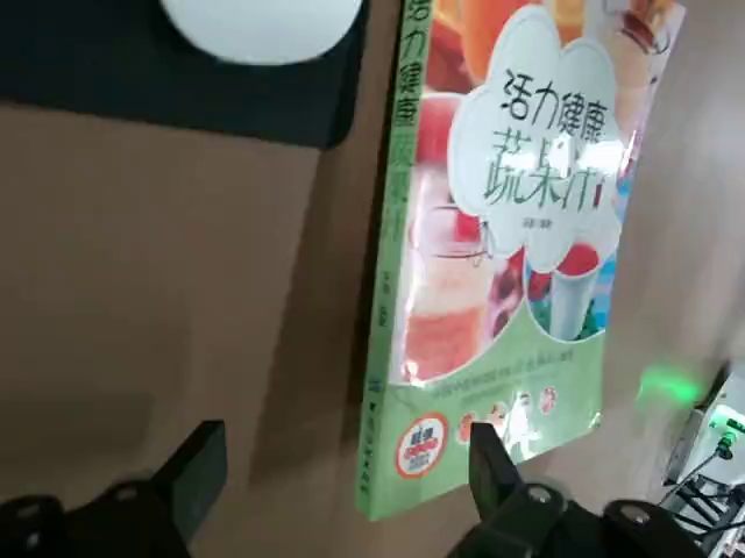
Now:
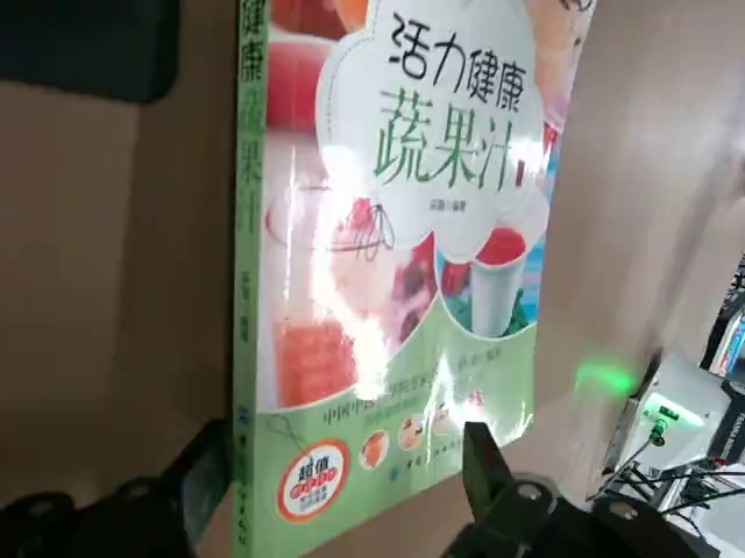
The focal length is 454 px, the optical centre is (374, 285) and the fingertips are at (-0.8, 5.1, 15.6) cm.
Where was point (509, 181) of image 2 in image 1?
[588, 203]
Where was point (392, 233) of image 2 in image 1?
[494, 245]
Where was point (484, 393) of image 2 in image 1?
[557, 389]
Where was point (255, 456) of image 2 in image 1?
[383, 419]
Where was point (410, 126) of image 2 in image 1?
[512, 157]
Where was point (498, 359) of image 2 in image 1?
[570, 360]
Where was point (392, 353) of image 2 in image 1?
[486, 347]
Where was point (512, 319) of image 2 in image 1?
[584, 325]
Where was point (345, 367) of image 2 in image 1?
[451, 353]
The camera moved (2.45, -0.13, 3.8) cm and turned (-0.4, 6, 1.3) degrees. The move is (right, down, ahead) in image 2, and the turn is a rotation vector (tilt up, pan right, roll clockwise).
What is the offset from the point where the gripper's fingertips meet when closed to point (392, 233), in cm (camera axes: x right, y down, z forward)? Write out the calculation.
In image 1: (494, 245)
Lens distortion: small
With the camera's turn undone = (494, 245) rotated by (0.4, -6, -1.3) degrees = (443, 241)
Parallax in x = 443 − 392 = 51 px
Pixels from centre = 443 − 374 = 69 px
Depth = (focal length × move right − pixels from centre × move ahead) / parallax = (454 × 2.45 − 69 × 3.8) / 51 = (1112.3 − 262.2) / 51 = 850.1 / 51 = 16.7 cm
Right of the camera = (x − centre x) × depth / focal length = (392 − 374) × 16.7 / 454 = 0.7 cm
Down from the camera = (y − centre y) × depth / focal length = (233 − 285) × 16.7 / 454 = -1.9 cm
Offset = (right, down, depth) − fingertips = (0.7, -1.9, 16.7) − (-0.8, 5.1, 15.6) = (1.5, -7.0, 1.1) cm
If I closed now, would that point be between the fingertips? no
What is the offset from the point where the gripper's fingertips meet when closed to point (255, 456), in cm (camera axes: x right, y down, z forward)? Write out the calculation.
In image 1: (383, 419)
Lens distortion: small
With the camera's turn undone = (383, 419) rotated by (0.4, -6, -1.3) degrees = (338, 416)
Parallax in x = 338 − 255 = 83 px
Pixels from centre = 338 − 374 = -36 px
Depth = (focal length × move right − pixels from centre × move ahead) / parallax = (454 × 2.45 − (-36) × 3.8) / 83 = (1112.3 − (-136.8)) / 83 = 1249.1 / 83 = 15.0 cm
Right of the camera = (x − centre x) × depth / focal length = (255 − 374) × 15.0 / 454 = -3.9 cm
Down from the camera = (y − centre y) × depth / focal length = (456 − 285) × 15.0 / 454 = 5.6 cm
Offset = (right, down, depth) − fingertips = (-3.9, 5.6, 15.0) − (-0.8, 5.1, 15.6) = (-3.1, 0.5, -0.6) cm
If I closed now, would that point be between the fingertips? maybe
